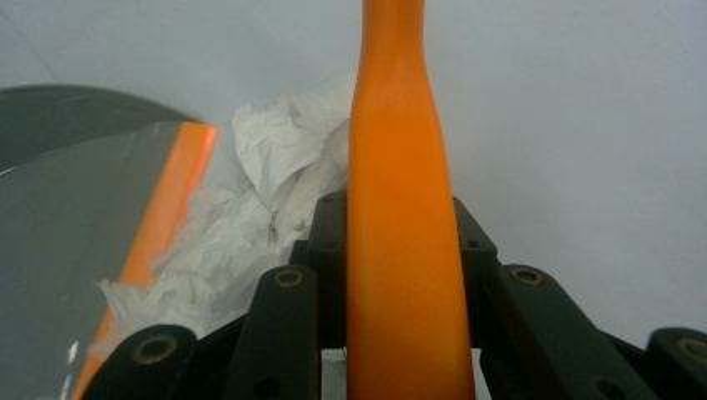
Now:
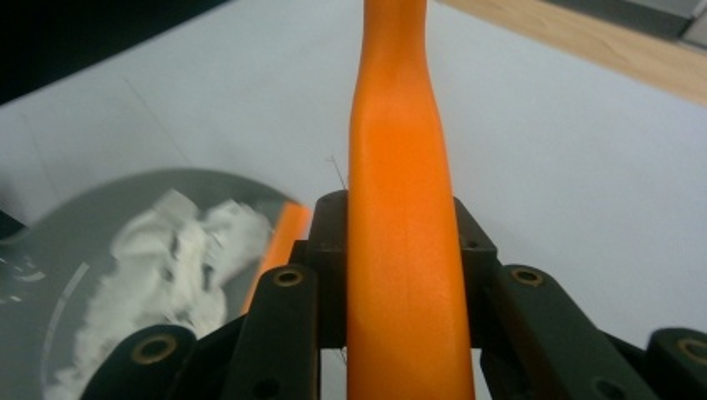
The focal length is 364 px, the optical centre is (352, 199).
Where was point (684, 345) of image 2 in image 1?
on the gripper
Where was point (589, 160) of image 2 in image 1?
[583, 23]
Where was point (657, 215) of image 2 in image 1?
[675, 85]
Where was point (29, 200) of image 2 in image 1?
out of view
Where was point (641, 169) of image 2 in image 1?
[654, 26]
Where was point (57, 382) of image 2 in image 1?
out of view
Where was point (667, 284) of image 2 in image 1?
[687, 174]
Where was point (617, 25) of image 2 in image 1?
out of view
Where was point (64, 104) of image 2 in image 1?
out of view
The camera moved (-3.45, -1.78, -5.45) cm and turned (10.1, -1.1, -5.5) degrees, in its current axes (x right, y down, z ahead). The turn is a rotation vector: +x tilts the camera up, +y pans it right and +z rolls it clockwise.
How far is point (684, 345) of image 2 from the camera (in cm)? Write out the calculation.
In image 1: it moves with the camera, so can't triangulate
Depth by eye ≈ 5.7 cm
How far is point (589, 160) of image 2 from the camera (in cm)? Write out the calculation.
In image 1: (583, 23)
Lens distortion: small
Corrected for the turn = (583, 23) rotated by (-10.1, 1.1, 5.5) degrees = (591, 116)
Disparity in y = 116 − 160 = -44 px
Pixels from centre = 116 − 199 = -83 px
Depth = (focal length × move down − pixels from centre × move ahead) ÷ disparity = (364 × (-1.78) − (-83) × (-5.45)) ÷ (-44) = (-647.92 − 452.35) ÷ (-44) = -1100.27 ÷ (-44) = 25.0 cm
